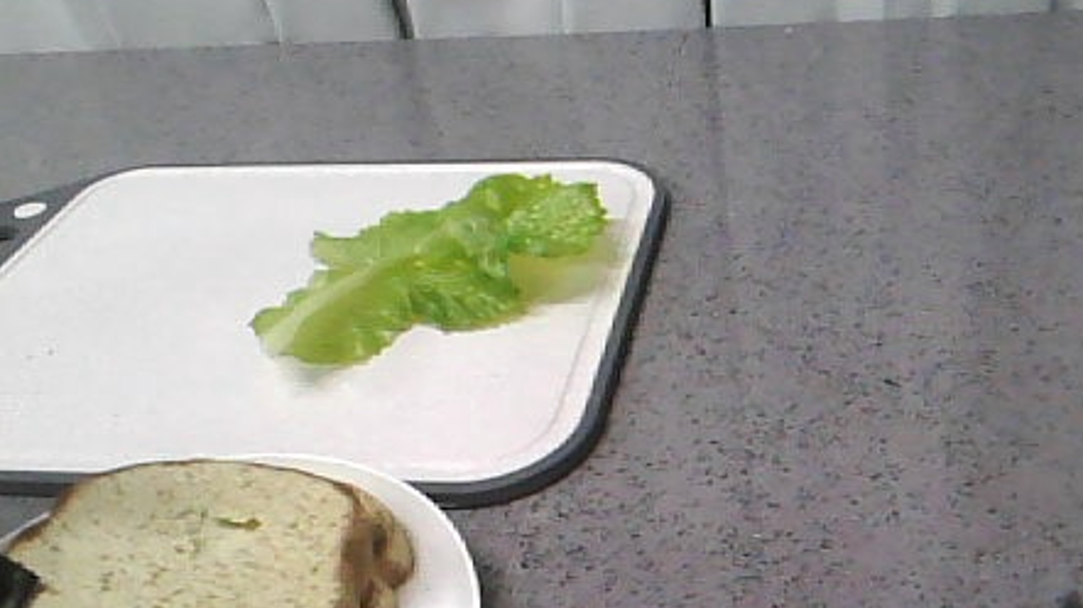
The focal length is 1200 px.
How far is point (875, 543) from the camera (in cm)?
38.2
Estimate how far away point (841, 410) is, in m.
0.436
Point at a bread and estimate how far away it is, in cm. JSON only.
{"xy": [184, 574], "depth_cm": 34.4}
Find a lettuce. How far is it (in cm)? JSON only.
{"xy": [434, 268], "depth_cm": 50.4}
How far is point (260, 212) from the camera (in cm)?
59.0
